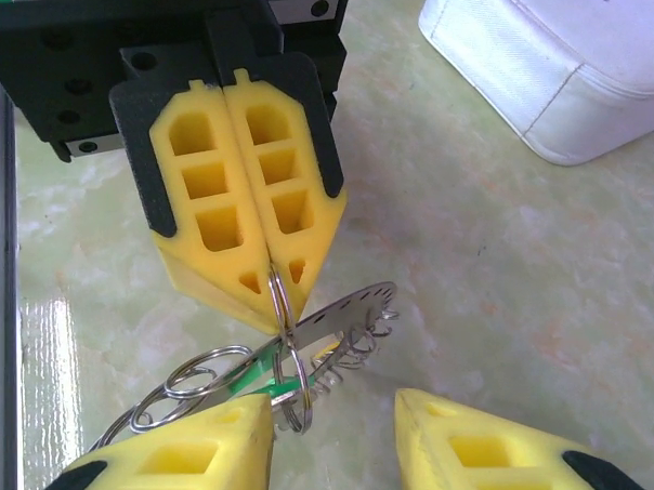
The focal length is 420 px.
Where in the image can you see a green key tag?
[260,367]

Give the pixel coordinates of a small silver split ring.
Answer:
[283, 310]

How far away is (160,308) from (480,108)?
0.357m

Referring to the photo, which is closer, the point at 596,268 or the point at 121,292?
the point at 121,292

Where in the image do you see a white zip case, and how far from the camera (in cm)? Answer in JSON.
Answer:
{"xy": [561, 62], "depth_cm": 35.1}

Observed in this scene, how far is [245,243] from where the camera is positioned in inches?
4.10

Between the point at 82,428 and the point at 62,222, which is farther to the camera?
the point at 62,222

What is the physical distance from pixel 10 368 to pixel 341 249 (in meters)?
0.228

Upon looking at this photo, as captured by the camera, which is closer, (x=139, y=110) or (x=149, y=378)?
(x=139, y=110)

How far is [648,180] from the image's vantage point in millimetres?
418

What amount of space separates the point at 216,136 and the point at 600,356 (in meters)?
0.334

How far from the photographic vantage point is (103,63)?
0.111 meters

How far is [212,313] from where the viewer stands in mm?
286

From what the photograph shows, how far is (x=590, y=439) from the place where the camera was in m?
0.283

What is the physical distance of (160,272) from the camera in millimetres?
294

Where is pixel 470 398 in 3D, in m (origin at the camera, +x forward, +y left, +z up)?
(0.285, -0.097, -0.105)

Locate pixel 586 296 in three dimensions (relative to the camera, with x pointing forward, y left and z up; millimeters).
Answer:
(339, -210, -42)

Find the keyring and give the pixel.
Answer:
(350,308)

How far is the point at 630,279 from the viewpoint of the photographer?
35.4 centimetres

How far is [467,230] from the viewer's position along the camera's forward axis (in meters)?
0.353

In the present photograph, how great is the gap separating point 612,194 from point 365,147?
0.794ft
